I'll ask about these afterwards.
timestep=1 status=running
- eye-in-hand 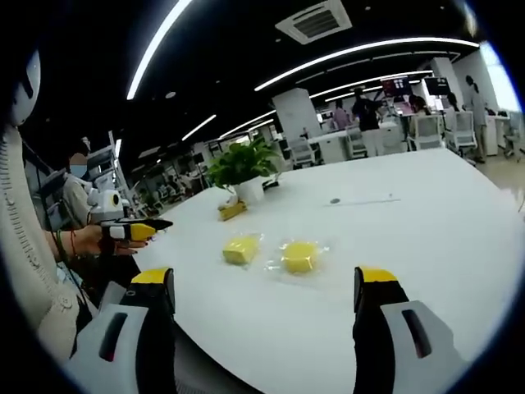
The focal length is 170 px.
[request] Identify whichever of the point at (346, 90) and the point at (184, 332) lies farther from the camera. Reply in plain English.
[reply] The point at (346, 90) sits farther back.
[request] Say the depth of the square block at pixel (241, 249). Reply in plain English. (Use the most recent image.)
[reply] About 0.454 meters from the camera.
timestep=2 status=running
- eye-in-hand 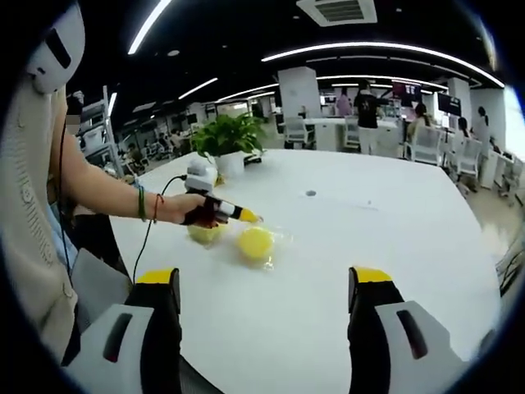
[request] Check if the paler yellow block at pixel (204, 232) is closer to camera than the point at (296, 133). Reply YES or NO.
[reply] YES
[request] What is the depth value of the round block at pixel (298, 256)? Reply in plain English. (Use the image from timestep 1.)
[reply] The round block at pixel (298, 256) sits about 0.349 meters away.
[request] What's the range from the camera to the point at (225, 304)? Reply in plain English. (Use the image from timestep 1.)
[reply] Estimated at 0.318 meters.
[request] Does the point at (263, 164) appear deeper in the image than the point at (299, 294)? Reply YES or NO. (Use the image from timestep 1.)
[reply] YES
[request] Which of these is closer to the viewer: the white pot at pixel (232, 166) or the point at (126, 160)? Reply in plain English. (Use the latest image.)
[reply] It's the white pot at pixel (232, 166).
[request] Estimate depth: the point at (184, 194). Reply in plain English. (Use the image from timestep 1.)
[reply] Around 5.376 meters.
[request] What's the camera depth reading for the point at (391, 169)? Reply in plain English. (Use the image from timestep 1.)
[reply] It's roughly 0.661 meters from the lens.
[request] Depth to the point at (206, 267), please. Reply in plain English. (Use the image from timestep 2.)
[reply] About 0.369 meters.
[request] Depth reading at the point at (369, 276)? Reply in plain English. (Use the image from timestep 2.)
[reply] I'd estimate 0.079 meters.
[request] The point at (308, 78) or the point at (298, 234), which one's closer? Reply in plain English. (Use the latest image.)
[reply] I'd say the point at (298, 234).
